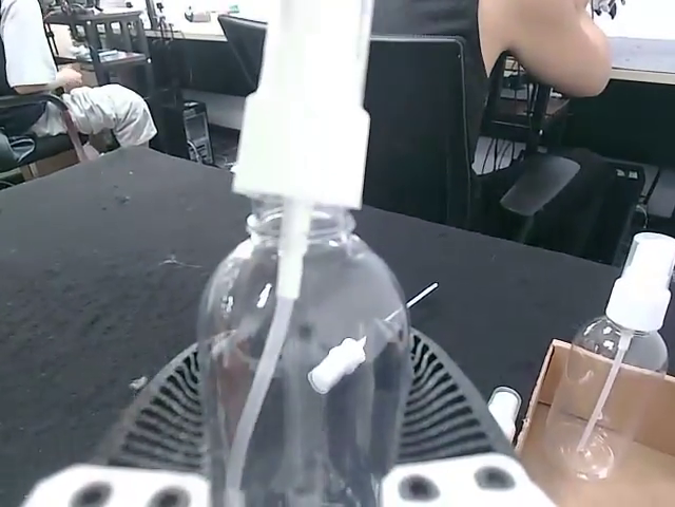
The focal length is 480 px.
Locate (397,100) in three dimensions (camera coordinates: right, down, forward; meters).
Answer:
(0.101, -0.224, 0.738)

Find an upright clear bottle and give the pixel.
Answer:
(301, 349)

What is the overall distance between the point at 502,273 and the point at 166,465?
1.470 ft

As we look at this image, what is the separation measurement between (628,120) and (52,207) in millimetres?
1432

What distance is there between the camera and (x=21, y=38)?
162.1 centimetres

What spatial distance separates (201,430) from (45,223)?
2.165 ft

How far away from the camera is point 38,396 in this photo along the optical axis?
1.328ft

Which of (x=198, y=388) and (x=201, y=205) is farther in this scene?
(x=201, y=205)

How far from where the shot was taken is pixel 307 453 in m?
0.118

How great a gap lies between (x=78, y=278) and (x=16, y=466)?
0.244 m

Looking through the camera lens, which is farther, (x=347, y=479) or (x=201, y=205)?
(x=201, y=205)

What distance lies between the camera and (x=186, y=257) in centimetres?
57.0

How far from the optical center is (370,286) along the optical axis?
12.0 cm

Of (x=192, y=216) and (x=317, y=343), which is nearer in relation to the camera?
(x=317, y=343)

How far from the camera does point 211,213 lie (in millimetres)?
654

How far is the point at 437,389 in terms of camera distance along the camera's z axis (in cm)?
12.4

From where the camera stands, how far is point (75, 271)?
561 mm

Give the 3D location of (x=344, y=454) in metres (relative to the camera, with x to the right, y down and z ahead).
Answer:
(0.003, 0.052, 0.120)
